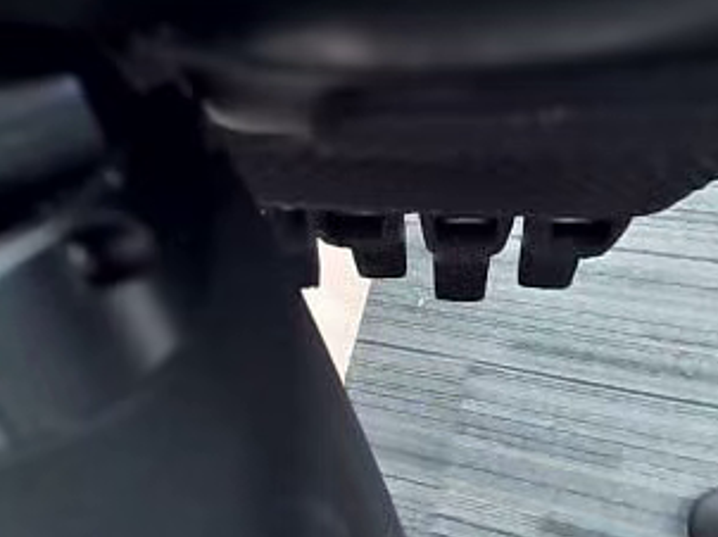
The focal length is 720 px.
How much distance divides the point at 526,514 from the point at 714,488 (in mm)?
150

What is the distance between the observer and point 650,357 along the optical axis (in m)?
0.565

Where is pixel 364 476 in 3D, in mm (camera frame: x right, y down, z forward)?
(1, 24, 81)

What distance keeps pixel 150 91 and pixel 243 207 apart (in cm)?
1.2

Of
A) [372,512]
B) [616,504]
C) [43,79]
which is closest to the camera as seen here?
[43,79]

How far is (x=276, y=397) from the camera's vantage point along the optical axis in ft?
0.221

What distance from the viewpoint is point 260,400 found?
0.066 m

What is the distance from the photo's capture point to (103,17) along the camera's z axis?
0.054 m

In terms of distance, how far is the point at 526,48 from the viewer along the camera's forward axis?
54 mm

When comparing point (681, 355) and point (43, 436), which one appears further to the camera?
point (681, 355)

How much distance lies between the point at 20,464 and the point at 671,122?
0.059 m

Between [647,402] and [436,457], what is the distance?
0.187m

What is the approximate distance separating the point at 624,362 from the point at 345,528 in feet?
1.792

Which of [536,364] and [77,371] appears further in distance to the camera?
[536,364]

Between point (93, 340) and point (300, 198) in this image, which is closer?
point (93, 340)

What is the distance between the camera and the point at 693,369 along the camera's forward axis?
1.799ft

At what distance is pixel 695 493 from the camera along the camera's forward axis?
1.708 ft

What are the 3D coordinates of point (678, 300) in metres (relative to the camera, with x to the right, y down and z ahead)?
(0.263, 0.024, 0.569)

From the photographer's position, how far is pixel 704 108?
0.060 meters

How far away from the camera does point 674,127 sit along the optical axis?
63mm

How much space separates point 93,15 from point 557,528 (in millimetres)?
580

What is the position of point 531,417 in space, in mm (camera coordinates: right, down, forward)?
(147, 125, 592)

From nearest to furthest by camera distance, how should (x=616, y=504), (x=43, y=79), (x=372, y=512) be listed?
(x=43, y=79)
(x=372, y=512)
(x=616, y=504)
